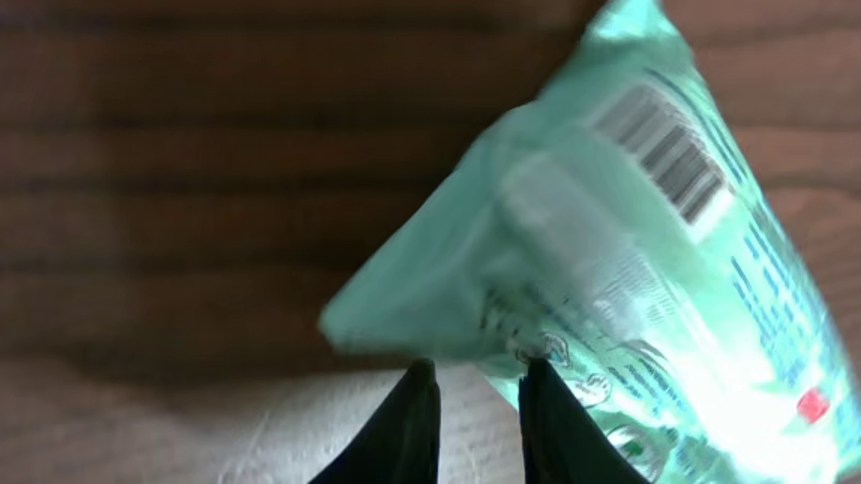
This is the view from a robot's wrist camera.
Input: What depth does the camera see the green packet at (594, 253) at? Use a full sentence.
Output: The z-distance from the camera to the green packet at (594, 253) is 0.080m.
Input: How long is the barcode at (644, 123) in reality? Use a full sentence.
Output: A ruler laid along the barcode at (644, 123) would read about 0.025m.
Input: distance from camera to the barcode at (644, 123)? Use a full sentence.
Output: From the viewpoint of this photo, the barcode at (644, 123) is 0.085m away.
Input: How long would a straight line from the barcode at (644, 123) to the green packet at (594, 253) be? Use a full sentence.
Output: The real-world distance between the barcode at (644, 123) and the green packet at (594, 253) is approximately 0.025m.
